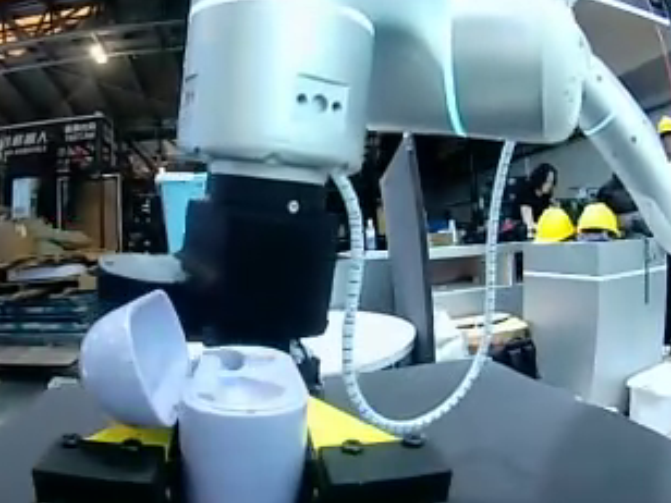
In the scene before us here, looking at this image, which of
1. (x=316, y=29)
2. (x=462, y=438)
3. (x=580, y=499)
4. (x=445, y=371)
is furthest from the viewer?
(x=445, y=371)

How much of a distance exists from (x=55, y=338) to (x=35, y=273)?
442 mm

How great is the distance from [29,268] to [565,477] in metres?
3.02

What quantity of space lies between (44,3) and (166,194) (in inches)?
203.44

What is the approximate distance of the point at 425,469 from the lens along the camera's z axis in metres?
0.08

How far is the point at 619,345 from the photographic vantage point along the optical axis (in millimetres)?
1685

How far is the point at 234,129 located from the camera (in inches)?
7.35

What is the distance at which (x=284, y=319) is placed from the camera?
8.50 inches

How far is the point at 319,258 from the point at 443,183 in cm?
575.6

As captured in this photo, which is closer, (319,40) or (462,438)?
(319,40)

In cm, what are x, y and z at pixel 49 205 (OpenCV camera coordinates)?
(-329.8, -51.3, 456.3)

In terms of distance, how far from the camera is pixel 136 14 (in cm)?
481.8

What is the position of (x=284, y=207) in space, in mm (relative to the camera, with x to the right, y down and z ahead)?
(-23, -20, 209)

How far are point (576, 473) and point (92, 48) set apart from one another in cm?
638.5

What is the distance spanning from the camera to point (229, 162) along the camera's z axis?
0.652 feet

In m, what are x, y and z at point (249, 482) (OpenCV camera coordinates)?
(-0.015, 0.046, 0.081)

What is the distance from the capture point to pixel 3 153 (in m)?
4.42

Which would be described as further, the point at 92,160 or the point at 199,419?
the point at 92,160

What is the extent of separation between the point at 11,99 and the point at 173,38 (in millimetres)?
2583

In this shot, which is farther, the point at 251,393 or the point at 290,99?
the point at 290,99

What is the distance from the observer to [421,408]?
51.8 centimetres

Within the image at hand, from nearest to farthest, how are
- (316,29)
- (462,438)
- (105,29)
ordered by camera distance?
(316,29), (462,438), (105,29)

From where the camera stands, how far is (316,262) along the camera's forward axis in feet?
0.73
